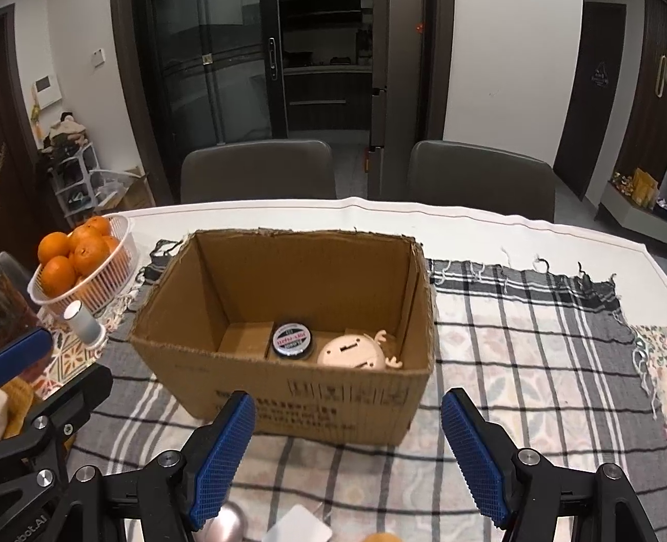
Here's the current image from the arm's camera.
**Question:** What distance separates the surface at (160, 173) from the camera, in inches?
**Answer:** 62.7

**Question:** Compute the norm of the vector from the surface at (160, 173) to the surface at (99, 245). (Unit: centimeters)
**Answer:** 144.5

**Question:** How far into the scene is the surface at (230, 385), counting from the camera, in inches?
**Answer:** 8.6

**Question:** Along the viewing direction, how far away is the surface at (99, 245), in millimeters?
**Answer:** 411

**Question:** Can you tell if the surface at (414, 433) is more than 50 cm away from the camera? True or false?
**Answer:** False

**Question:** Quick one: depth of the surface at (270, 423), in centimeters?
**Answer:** 26.4

